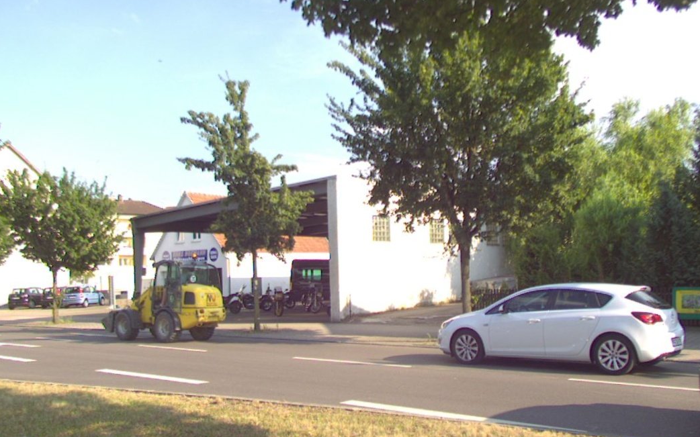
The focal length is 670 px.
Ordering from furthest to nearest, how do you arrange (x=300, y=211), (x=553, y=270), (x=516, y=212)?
(x=300, y=211), (x=553, y=270), (x=516, y=212)

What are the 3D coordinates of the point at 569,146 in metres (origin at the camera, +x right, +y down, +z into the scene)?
(5.26, -1.67, 16.36)

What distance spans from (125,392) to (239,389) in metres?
1.71

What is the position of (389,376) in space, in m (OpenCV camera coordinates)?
(0.67, 2.58, 11.09)

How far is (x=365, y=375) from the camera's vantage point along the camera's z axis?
11.1 metres

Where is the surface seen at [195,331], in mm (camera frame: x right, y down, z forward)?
(-4213, 3014, 18022)

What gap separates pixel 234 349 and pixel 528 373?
28.2 feet

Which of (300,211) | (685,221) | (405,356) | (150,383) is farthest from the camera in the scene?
(300,211)

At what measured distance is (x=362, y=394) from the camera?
29.9 feet

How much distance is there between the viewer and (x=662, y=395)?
28.1 ft

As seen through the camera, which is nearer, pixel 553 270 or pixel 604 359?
pixel 604 359

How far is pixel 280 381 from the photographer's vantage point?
1054 centimetres

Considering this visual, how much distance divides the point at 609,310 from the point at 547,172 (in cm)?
517

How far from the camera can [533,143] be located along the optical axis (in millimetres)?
15335

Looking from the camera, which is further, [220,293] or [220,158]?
[220,158]

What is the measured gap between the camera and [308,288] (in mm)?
38762

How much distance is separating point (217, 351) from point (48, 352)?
14.9ft

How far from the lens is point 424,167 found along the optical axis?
18883 mm

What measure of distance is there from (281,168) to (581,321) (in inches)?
516

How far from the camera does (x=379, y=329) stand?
21.8 metres

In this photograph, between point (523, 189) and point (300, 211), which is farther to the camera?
point (300, 211)

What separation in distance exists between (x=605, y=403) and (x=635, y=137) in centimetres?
2207

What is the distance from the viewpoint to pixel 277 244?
21.6m
